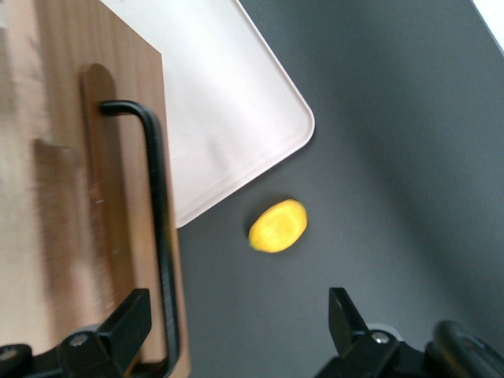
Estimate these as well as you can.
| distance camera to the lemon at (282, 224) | 39.2 cm |
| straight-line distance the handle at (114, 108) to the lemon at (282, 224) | 25.8 cm |
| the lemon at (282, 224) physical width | 5.5 cm |
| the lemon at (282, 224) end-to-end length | 8.4 cm |
